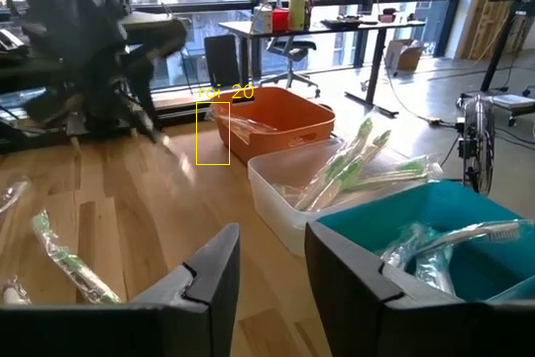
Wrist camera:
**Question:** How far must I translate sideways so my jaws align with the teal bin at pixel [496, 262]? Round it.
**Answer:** That's 9 inches right.

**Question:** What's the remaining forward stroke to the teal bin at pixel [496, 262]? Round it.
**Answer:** Still 7 inches.

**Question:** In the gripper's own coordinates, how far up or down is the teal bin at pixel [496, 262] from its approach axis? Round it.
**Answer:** 5 inches down.

